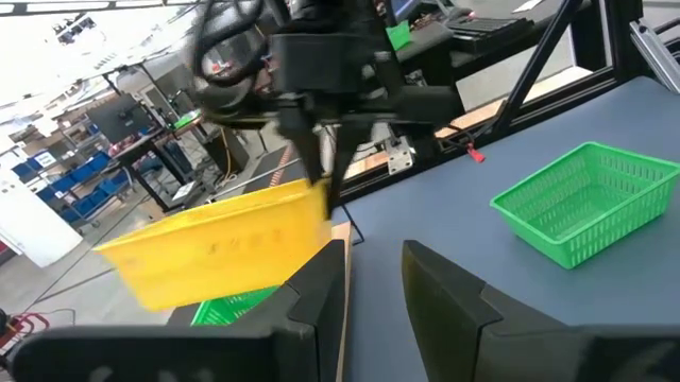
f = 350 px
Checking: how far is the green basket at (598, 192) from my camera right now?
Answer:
Looks like 43.1 cm.
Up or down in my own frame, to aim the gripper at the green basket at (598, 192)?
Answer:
Move the gripper down.
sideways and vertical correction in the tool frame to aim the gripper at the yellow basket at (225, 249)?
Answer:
Shift 9.5 cm left and 6.7 cm down.
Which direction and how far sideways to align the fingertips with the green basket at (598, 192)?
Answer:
Just about 31.2 cm right.
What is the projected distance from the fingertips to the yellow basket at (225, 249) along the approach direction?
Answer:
12.3 cm.
